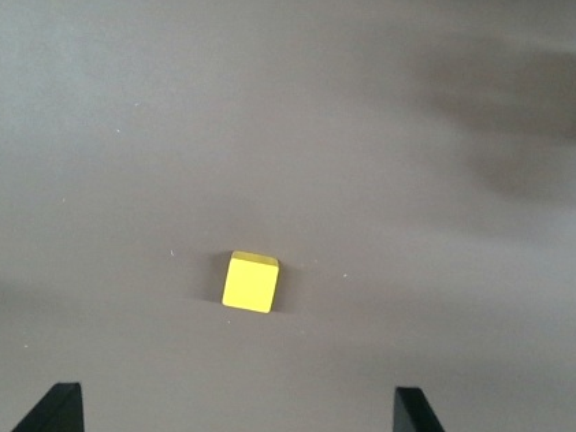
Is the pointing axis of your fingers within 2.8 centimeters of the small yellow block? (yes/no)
No.
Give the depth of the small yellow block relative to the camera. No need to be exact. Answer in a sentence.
The distance from the camera to the small yellow block is 53 centimeters.
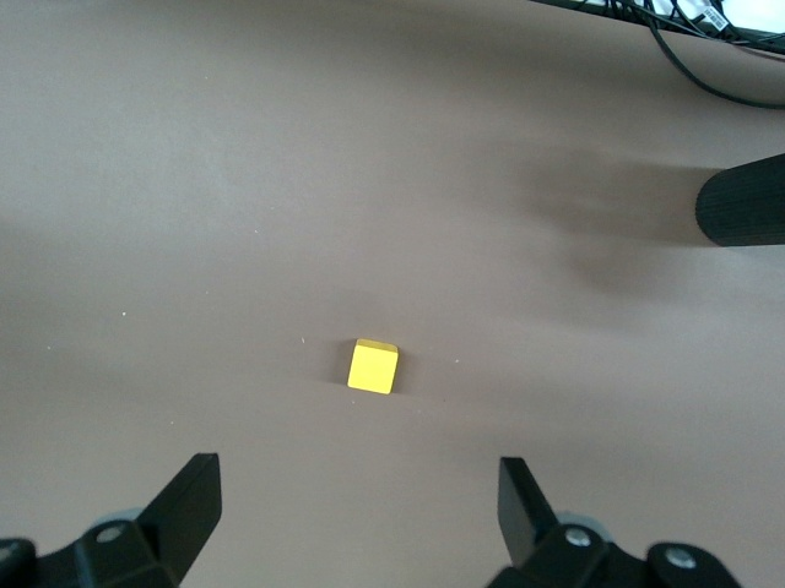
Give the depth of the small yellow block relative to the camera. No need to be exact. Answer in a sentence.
The distance from the camera to the small yellow block is 54 centimeters.
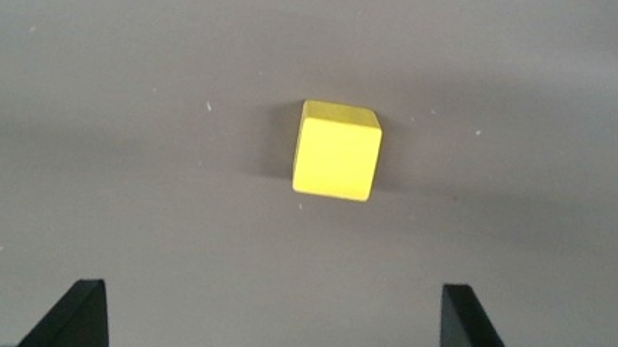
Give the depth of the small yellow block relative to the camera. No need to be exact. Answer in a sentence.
The distance from the camera to the small yellow block is 35 centimeters.
